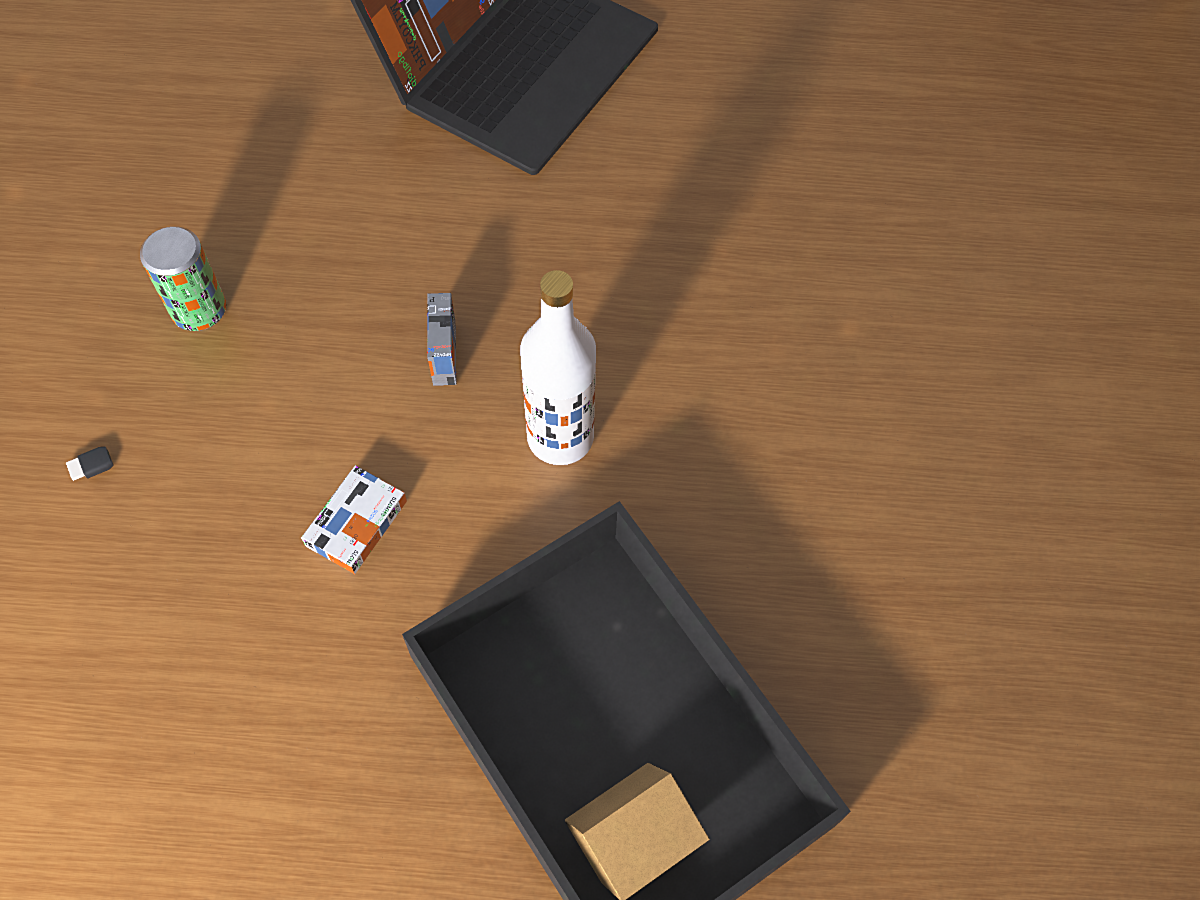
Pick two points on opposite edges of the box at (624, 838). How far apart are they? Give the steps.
Real span: about 10.3 cm
Edge pixels: (590, 862), (684, 798)
Apparent span = sqrt((684 - 590)^2 + (862 - 798)^2) = 114 px
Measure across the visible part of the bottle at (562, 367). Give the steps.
Real span: about 7.2 cm
Edge pixels: (522, 367), (595, 367)
Apparent span = 595 - 522 = 73 px
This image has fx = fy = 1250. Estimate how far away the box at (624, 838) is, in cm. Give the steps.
Depth = focal length * real span / apparent span = 1250 * 10.3 / 114 = 112.9 cm
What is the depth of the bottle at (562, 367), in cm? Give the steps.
Depth = focal length * real span / apparent span = 1250 * 7.2 / 73 = 123.3 cm
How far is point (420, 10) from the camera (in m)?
1.587
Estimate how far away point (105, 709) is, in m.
1.266
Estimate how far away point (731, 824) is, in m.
1.222
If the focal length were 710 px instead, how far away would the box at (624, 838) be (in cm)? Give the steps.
Depth = focal length * real span / apparent span = 710 * 10.3 / 114 = 64.1 cm
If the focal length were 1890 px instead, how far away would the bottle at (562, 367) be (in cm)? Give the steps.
Depth = focal length * real span / apparent span = 1890 * 7.2 / 73 = 186.4 cm
